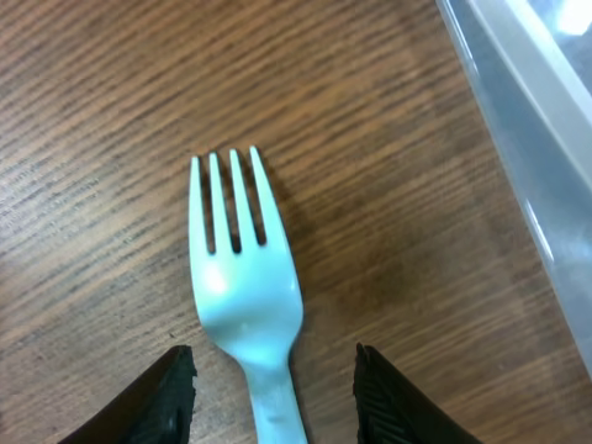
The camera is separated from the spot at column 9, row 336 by 106mm.
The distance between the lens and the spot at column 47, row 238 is 100mm.
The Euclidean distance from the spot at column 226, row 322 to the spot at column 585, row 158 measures 99mm.
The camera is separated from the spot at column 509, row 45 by 95mm.
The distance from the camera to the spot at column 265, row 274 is 101mm.
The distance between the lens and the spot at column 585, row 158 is 103mm.
